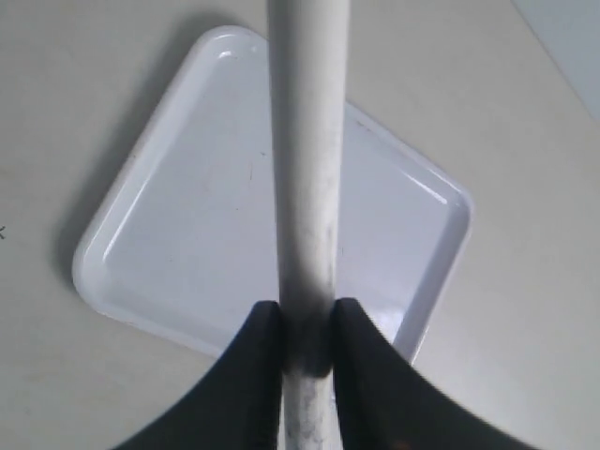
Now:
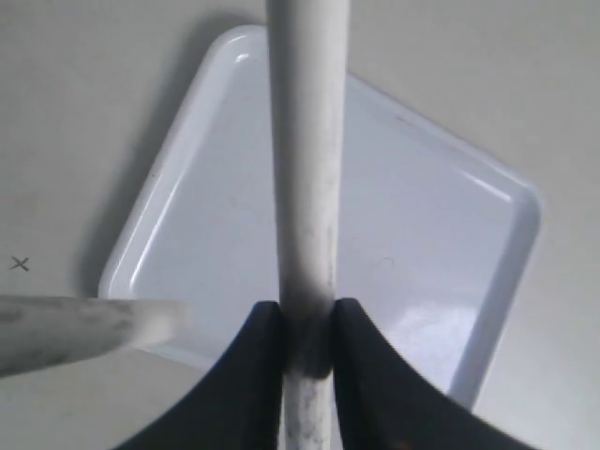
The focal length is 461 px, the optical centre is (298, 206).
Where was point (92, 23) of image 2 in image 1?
[84, 9]
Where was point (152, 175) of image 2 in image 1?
[132, 157]
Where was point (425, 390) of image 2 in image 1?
on the gripper
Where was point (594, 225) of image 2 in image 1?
[512, 230]
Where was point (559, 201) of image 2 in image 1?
[485, 207]
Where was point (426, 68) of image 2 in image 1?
[382, 82]
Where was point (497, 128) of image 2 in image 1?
[438, 140]
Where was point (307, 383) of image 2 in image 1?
moved
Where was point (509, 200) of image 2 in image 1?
[445, 202]
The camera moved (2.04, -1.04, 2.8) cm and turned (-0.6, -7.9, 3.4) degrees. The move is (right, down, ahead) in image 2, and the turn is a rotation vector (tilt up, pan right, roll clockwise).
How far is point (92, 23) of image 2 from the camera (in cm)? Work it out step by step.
In image 1: (84, 9)
Lens distortion: small
Corrected for the turn = (84, 9) rotated by (0.6, 7.9, -3.4) degrees = (146, 25)
Parallax in x = 146 - 92 = 54 px
Pixels from centre = 146 - 298 = -152 px
Depth = (focal length × move right - pixels from centre × move ahead) / parallax = (461 × 2.04 - (-152) × 2.8) / 54 = (940.44 - (-425.6)) / 54 = 1366.04 / 54 = 25.3 cm
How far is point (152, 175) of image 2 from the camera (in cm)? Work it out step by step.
In image 1: (132, 157)
Lens distortion: small
Corrected for the turn = (132, 157) rotated by (0.6, 7.9, -3.4) degrees = (198, 162)
Parallax in x = 198 - 152 = 46 px
Pixels from centre = 198 - 298 = -100 px
Depth = (focal length × move right - pixels from centre × move ahead) / parallax = (461 × 2.04 - (-100) × 2.8) / 46 = (940.44 - (-280)) / 46 = 1220.44 / 46 = 26.5 cm
